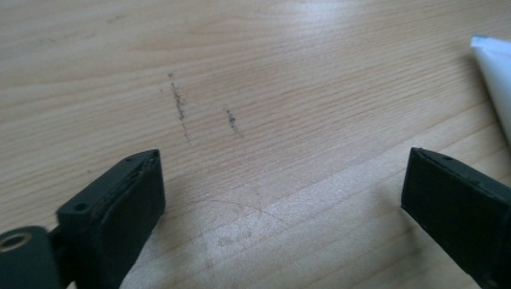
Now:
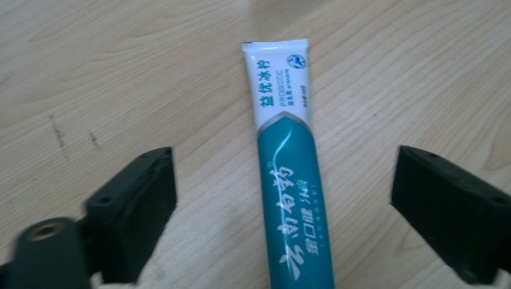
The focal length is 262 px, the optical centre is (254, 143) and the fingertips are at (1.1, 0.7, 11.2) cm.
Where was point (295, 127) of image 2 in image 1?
out of view
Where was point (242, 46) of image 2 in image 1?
[471, 40]
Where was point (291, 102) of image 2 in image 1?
out of view
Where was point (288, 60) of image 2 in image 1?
out of view
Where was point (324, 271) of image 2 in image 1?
out of view
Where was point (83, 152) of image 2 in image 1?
[214, 134]
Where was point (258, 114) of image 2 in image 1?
out of view
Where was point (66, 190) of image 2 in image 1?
[182, 185]
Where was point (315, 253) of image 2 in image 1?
out of view
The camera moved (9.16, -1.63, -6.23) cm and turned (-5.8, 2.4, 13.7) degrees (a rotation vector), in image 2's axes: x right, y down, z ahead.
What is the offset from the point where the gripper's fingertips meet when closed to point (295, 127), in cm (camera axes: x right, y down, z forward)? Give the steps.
Match in image 1: out of view, so can't triangulate
Estimated depth ≈ 14.9 cm
Right of the camera = (x - centre x) · depth / focal length = (295 - 254) · 14.9 / 262 = 2.3 cm
Down from the camera = (y - centre y) · depth / focal length = (127 - 143) · 14.9 / 262 = -0.9 cm
Offset = (right, down, depth) - fingertips = (2.3, -0.9, 14.9) - (1.1, 0.7, 11.2) = (1.2, -1.6, 3.7) cm
Between the fingers? no
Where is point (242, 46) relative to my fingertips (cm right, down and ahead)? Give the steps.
Match in image 1: (471, 40)
Lens distortion: small
Corrected for the turn = (471, 40) rotated by (5.8, -2.4, -13.7) degrees = (431, -37)
Parallax in x = 431 - 242 = 189 px
Pixels from centre = 431 - 254 = 177 px
Depth = (focal length · move right - pixels from centre · move ahead) / parallax = (262 · 9.16 - 177 · (-6.23)) / 189 = (2399.92 - (-1102.71)) / 189 = 3502.63 / 189 = 18.5 cm
Right of the camera = (x - centre x) · depth / focal length = (242 - 254) · 18.5 / 262 = -0.8 cm
Down from the camera = (y - centre y) · depth / focal length = (46 - 143) · 18.5 / 262 = -6.8 cm
Offset = (right, down, depth) - fingertips = (-0.8, -6.8, 18.5) - (1.1, 0.7, 11.2) = (-1.9, -7.5, 7.3) cm
Between the fingers? no
